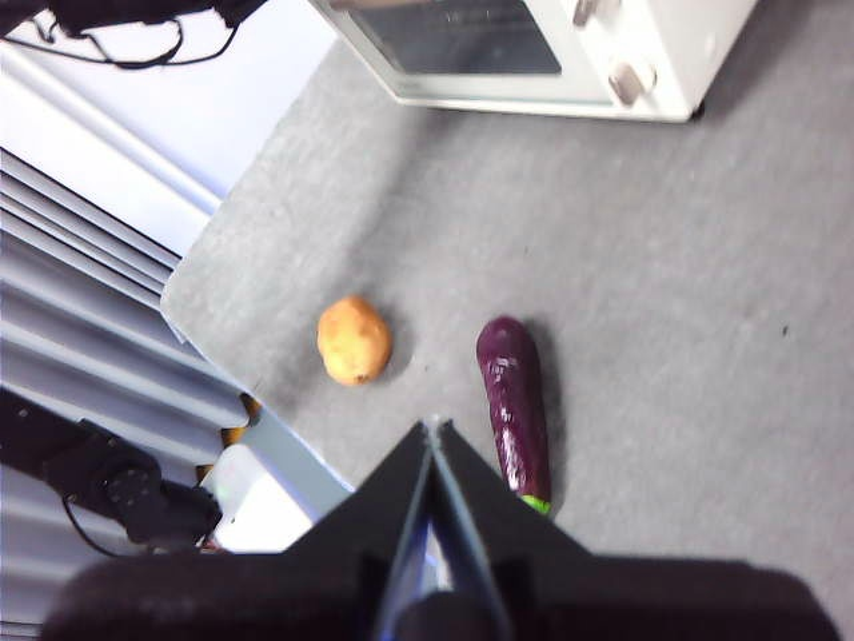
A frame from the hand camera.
- The potato - right of the hand or not? (Y/N)
= N
- Is the potato beyond where the jaws end up after a 70 cm advance along their pointing direction? (Y/N)
= N
- How far off are the gripper fingertips from the eggplant (centimetres)? Number only.
= 29.7
